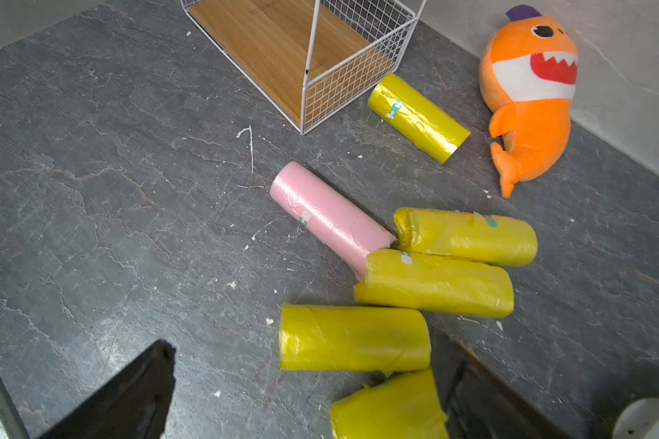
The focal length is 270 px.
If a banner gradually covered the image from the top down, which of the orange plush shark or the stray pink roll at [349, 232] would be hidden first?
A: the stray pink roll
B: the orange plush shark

B: the orange plush shark

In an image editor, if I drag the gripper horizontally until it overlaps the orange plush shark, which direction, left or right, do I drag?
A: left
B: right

B: right

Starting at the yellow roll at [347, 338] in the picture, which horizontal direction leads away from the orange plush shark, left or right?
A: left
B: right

A: left

